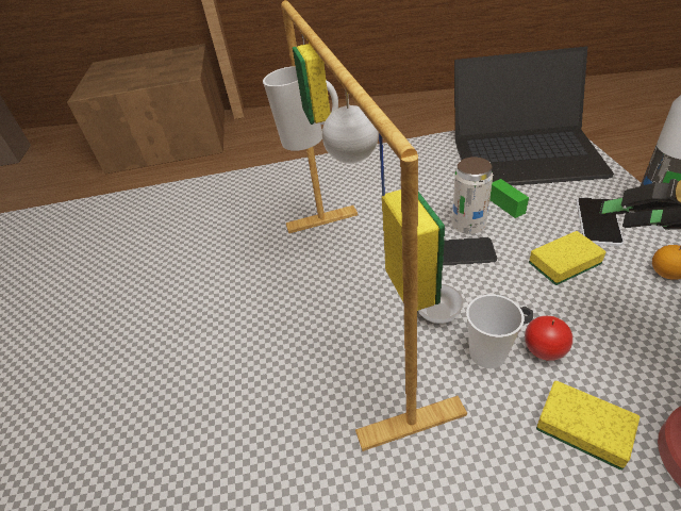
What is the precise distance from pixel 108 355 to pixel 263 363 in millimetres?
289

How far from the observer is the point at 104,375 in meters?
0.80

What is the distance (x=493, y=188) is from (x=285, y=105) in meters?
0.52

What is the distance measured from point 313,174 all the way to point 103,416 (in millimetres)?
573

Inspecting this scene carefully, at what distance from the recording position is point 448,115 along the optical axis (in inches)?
106.24

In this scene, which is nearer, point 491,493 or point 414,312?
point 414,312

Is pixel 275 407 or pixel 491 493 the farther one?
pixel 275 407

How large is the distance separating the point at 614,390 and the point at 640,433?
6.7cm

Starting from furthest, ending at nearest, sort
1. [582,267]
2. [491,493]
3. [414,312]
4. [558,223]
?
[558,223]
[582,267]
[491,493]
[414,312]

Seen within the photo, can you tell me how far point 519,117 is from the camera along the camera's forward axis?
1.20 metres

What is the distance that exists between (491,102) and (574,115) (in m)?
0.21

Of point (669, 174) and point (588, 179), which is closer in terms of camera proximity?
point (669, 174)

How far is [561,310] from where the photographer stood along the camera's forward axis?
798mm

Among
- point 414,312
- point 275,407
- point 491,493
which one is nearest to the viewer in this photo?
point 414,312

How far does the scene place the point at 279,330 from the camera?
32.74 inches

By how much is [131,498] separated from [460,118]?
1.07 m

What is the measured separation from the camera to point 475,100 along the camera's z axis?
1190mm

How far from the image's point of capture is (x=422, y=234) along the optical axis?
0.44 metres

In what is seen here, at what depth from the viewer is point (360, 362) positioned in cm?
76.4

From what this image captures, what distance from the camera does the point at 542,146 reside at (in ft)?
3.79

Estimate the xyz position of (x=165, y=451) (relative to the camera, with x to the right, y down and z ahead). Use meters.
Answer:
(-0.257, 0.289, 0.686)

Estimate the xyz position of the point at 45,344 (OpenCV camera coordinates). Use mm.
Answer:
(-548, 165, 867)

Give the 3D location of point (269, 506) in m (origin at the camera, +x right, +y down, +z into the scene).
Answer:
(-0.093, 0.330, 0.615)
